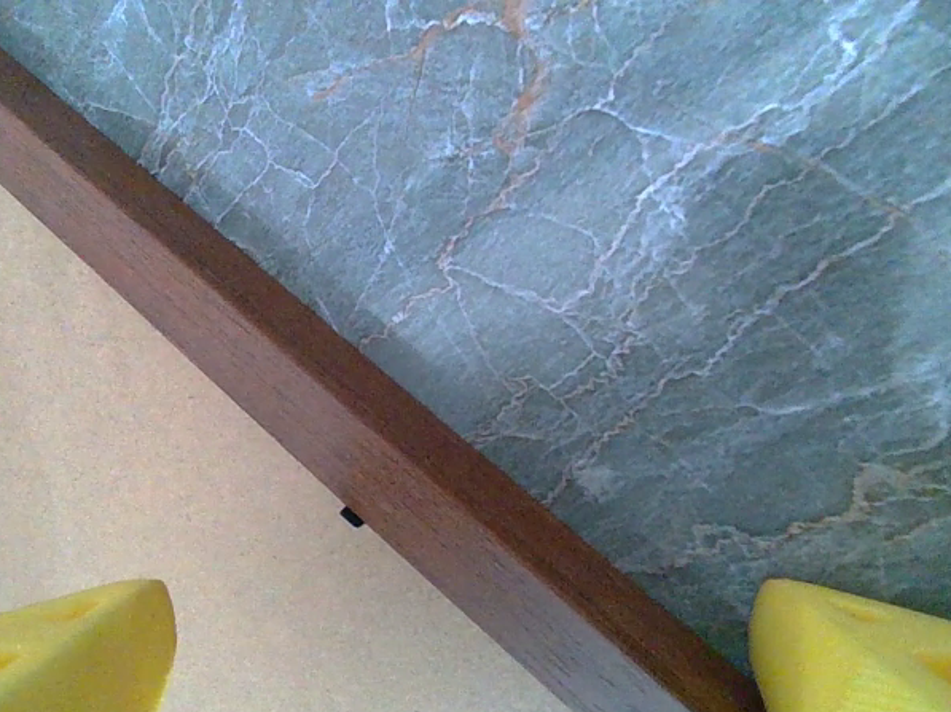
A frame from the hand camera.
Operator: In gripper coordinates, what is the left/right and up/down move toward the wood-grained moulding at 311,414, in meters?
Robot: left by 0.025m; up by 0.022m
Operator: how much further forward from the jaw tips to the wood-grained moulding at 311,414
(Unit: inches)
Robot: 0.8in
